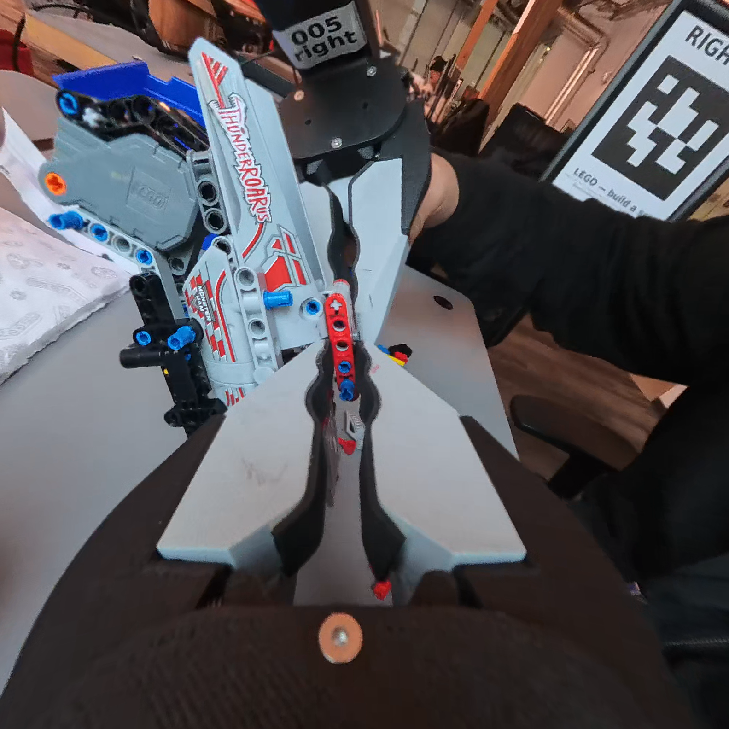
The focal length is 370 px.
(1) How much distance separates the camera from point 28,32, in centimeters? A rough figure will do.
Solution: Looks like 50 centimeters.
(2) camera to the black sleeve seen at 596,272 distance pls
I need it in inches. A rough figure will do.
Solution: That's 15 inches.
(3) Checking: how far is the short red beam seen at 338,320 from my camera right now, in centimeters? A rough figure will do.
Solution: 14 centimeters or so.
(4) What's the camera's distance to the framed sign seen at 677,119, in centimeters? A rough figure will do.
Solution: It's roughly 65 centimeters from the lens.
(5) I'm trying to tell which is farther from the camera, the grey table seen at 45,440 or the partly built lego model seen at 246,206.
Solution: The grey table is the farther one.
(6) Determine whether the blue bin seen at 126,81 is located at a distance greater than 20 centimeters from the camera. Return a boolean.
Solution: True
